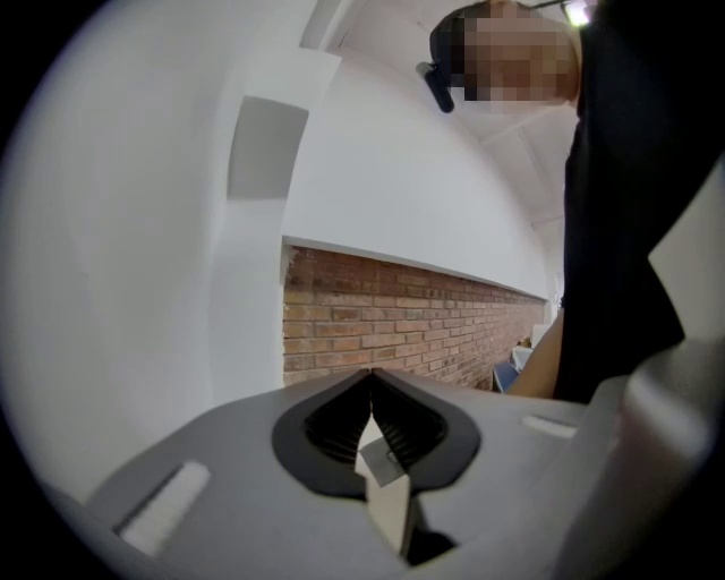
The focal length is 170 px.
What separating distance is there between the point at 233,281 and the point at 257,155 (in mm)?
285

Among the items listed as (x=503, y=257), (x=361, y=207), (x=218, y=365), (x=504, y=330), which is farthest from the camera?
(x=504, y=330)

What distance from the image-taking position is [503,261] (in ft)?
3.562

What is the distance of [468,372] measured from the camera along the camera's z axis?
1.032 m

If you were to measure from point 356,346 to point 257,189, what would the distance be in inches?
23.97

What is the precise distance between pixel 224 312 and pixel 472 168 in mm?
1680

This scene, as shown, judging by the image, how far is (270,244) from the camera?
368mm

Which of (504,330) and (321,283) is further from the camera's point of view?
(504,330)

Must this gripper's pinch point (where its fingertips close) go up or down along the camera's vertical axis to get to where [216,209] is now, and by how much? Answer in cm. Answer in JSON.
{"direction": "up", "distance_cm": 22.5}

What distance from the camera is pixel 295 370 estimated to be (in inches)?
21.33

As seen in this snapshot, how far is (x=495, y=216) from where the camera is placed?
3.631ft

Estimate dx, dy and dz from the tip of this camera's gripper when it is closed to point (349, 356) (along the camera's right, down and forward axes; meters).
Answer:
(-0.066, 0.214, 0.531)

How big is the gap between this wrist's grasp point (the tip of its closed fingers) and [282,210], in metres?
0.421

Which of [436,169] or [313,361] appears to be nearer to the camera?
[313,361]

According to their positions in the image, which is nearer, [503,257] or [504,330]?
[503,257]

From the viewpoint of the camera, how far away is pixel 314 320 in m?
0.592

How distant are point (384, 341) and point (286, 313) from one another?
0.421 m

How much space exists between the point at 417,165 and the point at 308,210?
60.5cm

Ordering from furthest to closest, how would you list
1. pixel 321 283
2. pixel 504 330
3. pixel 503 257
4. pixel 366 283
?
pixel 504 330, pixel 503 257, pixel 366 283, pixel 321 283

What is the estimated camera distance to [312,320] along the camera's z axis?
588 millimetres

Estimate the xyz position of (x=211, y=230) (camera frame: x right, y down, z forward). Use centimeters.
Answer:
(-32.1, -12.1, 27.7)

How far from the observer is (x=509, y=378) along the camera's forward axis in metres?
0.899

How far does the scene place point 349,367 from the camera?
63.7 centimetres

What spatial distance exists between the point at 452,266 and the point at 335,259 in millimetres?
534

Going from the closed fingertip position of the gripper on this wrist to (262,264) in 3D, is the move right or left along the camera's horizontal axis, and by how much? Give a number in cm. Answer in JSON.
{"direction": "left", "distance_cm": 24.3}

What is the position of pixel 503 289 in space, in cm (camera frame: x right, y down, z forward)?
(137.8, 1.2, 141.9)

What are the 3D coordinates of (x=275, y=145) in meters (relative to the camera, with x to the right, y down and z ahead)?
(-0.192, -0.310, 0.281)
